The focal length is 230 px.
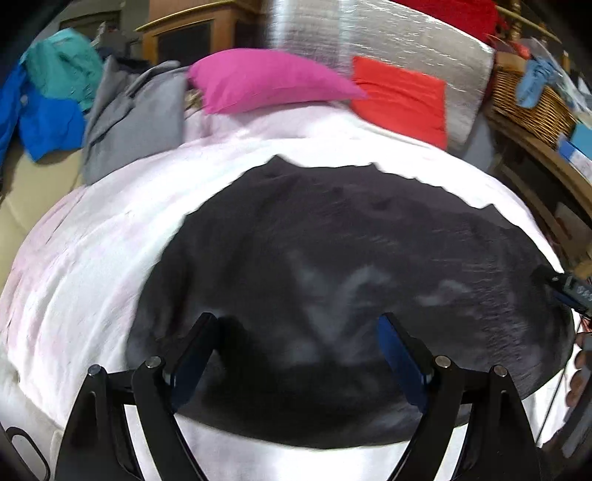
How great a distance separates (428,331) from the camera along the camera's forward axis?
119 mm

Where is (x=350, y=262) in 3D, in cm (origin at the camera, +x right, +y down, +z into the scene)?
(3.8, 0.6, 15.5)

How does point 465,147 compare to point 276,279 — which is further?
point 465,147

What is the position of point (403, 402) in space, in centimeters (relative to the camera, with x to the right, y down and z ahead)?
(5.5, 7.6, 8.9)

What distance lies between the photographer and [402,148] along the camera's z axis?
505mm

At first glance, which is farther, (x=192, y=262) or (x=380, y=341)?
(x=192, y=262)

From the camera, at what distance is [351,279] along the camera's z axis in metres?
0.145

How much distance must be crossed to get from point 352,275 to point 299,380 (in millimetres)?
75

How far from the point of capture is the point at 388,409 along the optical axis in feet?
0.293

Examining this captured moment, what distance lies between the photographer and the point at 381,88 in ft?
2.062

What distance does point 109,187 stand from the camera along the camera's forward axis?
0.307 m

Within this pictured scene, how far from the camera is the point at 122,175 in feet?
1.080

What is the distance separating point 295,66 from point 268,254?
1.489 ft

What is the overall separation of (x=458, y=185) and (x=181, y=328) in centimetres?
55.9

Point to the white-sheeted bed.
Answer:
[92,259]

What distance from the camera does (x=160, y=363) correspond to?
66 millimetres

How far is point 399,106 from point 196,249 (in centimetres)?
82.3

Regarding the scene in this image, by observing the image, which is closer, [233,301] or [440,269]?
[233,301]
